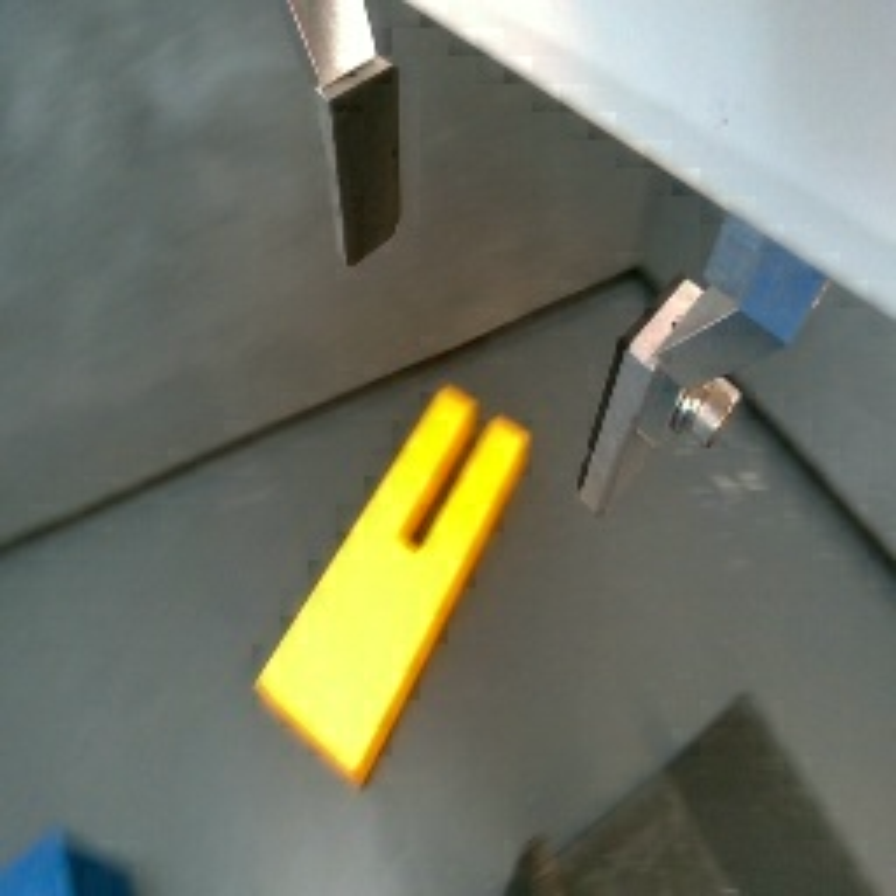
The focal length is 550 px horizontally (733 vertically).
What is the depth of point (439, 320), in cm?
33.5
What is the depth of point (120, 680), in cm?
24.8
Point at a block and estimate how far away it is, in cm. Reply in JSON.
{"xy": [348, 666], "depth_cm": 23.0}
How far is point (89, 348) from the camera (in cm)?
27.8
